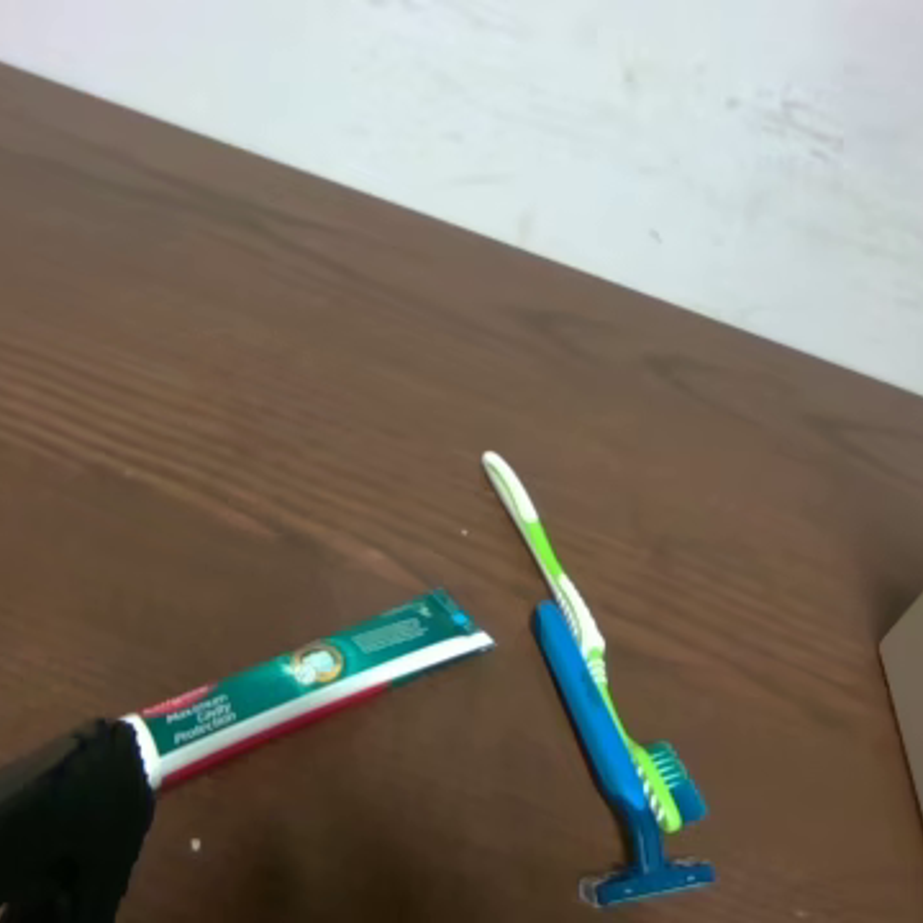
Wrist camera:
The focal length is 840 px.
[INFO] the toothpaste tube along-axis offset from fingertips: 11.3 cm
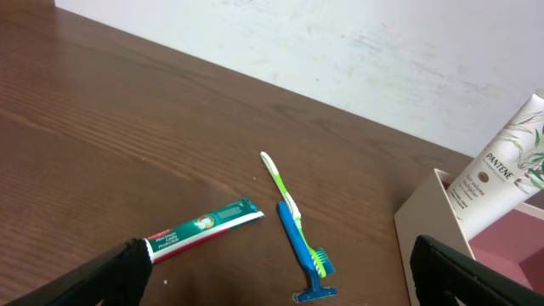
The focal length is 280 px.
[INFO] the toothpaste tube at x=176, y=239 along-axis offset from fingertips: 10.9 cm
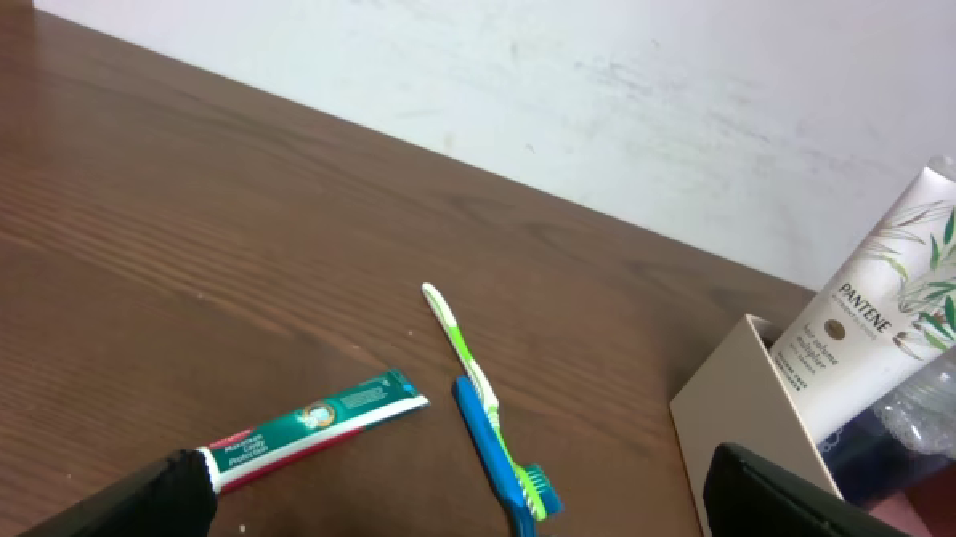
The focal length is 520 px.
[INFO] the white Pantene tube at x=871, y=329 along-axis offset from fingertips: 14.7 cm
